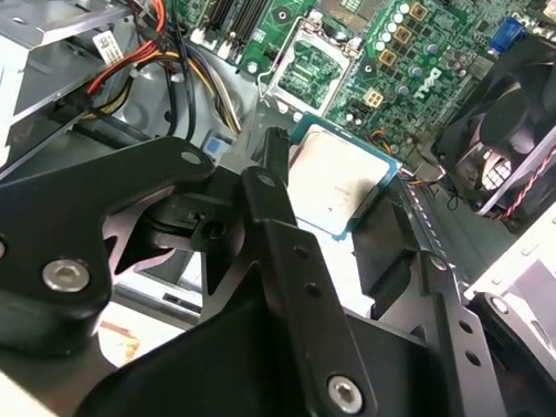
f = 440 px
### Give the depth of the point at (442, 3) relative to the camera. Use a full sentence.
The camera's distance to the point at (442, 3) comes out to 303 mm.

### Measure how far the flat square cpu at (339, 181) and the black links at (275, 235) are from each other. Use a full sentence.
The segment joining the flat square cpu at (339, 181) and the black links at (275, 235) has a length of 62 mm.

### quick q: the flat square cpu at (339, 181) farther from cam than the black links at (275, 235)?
Yes.

